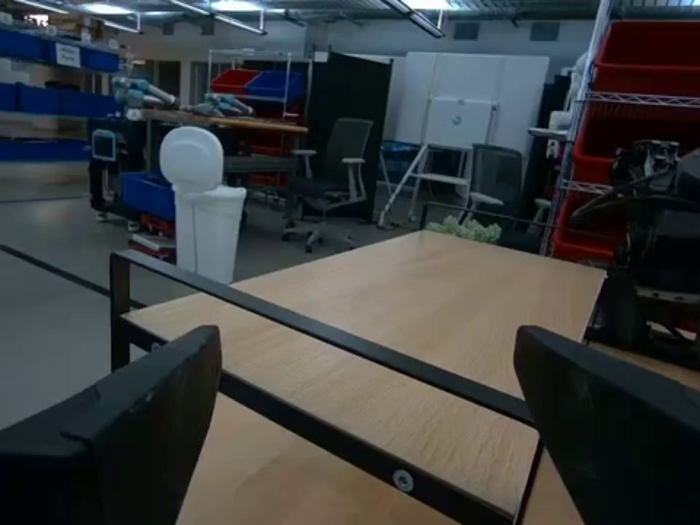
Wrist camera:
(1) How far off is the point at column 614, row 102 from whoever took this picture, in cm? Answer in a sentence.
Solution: The point at column 614, row 102 appears at a camera distance of 157.9 cm.
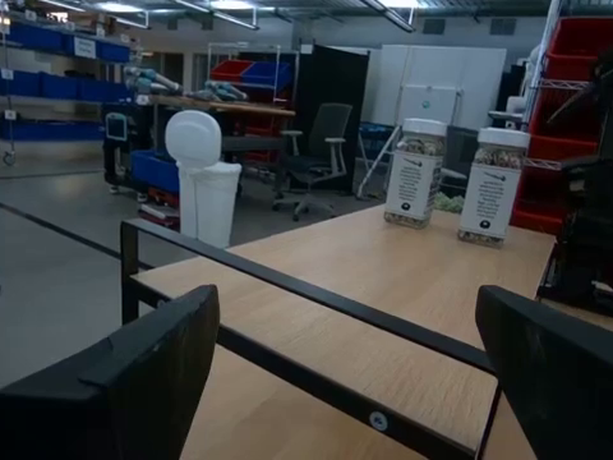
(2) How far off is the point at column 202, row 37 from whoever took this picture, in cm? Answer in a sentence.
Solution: The point at column 202, row 37 appears at a camera distance of 509.0 cm.
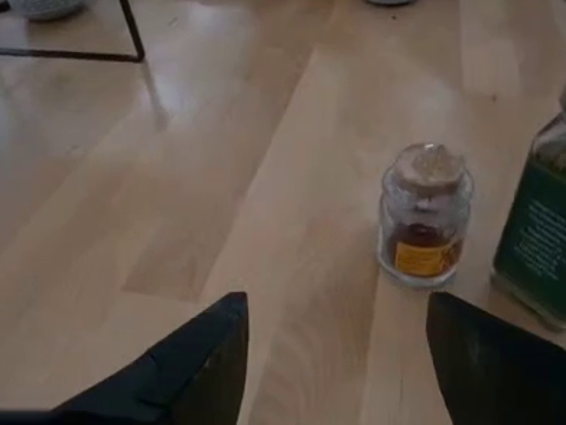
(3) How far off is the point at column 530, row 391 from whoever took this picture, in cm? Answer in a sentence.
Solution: The point at column 530, row 391 appears at a camera distance of 6.5 cm.
